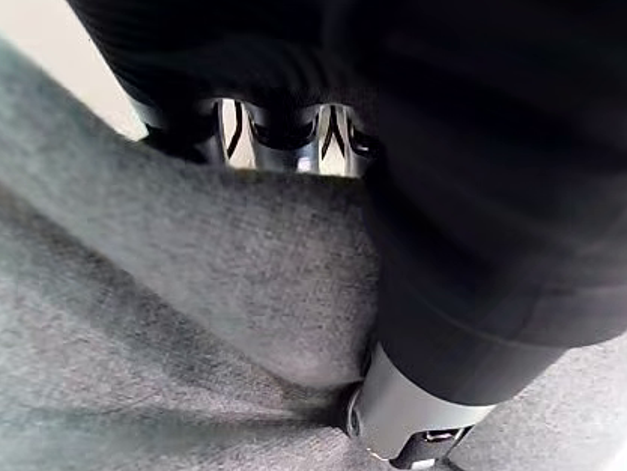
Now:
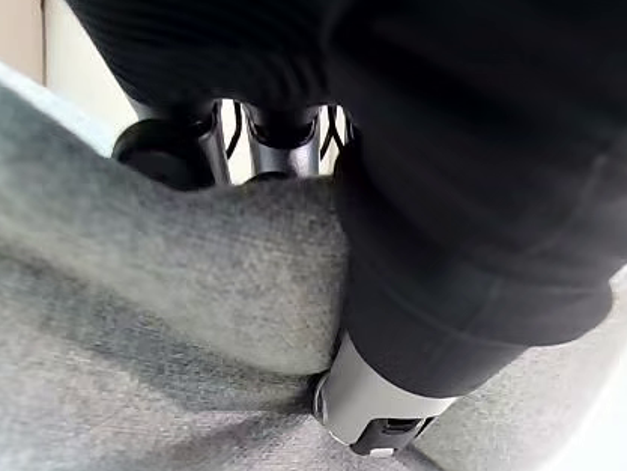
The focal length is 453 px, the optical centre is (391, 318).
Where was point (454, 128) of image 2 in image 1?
on the gripper
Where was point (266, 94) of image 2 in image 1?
on the gripper
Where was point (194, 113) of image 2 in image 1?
on the gripper
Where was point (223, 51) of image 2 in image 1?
on the gripper
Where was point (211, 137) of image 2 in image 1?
on the gripper
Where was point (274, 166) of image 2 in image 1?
on the gripper
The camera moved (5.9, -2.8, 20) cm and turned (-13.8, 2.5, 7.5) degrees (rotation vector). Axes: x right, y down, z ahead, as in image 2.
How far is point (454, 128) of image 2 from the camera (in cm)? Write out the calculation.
Same point in image 1: it moves with the camera, so can't triangulate
Depth: about 5.5 cm
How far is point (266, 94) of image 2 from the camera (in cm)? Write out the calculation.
Same point in image 1: it moves with the camera, so can't triangulate
Depth: about 8.7 cm
